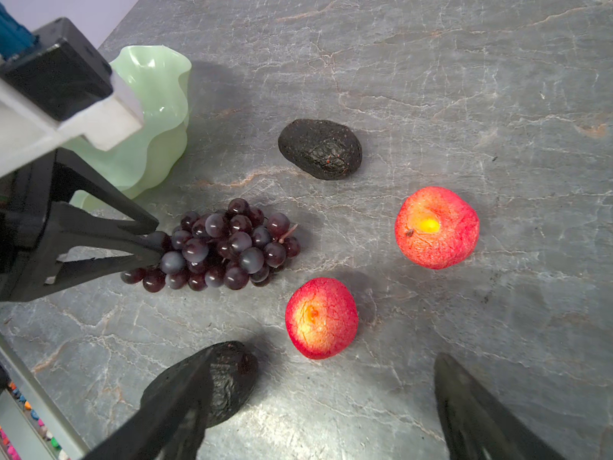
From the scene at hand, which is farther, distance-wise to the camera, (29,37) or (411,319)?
(411,319)

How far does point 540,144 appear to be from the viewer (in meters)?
0.204

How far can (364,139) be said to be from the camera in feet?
0.859

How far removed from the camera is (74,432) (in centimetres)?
25.5

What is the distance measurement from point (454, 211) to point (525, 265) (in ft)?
0.243

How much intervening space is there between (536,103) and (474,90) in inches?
2.09

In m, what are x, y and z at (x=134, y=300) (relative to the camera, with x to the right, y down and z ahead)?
(-0.180, 0.068, 0.285)

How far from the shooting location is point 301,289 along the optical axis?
7.27 inches

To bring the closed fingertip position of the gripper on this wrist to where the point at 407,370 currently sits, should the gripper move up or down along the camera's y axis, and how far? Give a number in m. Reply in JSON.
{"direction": "down", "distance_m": 0.047}

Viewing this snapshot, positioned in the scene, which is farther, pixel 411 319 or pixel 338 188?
pixel 338 188

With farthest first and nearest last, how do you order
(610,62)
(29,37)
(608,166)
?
(610,62) → (608,166) → (29,37)

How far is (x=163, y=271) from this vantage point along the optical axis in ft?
0.732

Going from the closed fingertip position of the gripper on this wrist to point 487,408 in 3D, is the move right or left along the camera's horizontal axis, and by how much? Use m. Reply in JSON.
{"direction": "right", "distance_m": 0.043}

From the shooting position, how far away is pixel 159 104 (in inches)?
14.67

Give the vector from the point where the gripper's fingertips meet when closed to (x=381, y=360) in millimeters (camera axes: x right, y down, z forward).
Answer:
(52, 43, 96)

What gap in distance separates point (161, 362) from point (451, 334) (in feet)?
0.824

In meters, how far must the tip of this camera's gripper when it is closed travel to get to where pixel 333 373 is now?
0.118

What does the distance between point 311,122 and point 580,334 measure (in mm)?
246

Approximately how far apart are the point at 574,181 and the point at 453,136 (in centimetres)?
9.6

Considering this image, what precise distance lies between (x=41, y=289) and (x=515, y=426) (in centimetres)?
24.5

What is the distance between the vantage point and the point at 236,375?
0.181 metres

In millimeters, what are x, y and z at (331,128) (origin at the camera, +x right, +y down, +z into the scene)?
(23, -82, 219)

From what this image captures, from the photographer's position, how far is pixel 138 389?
0.815 ft

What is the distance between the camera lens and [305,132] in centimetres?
22.9

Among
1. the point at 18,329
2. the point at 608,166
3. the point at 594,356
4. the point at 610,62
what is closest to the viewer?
the point at 594,356

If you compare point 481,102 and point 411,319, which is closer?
point 411,319

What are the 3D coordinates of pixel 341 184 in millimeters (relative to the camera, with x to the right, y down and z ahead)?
(36, -43, 253)
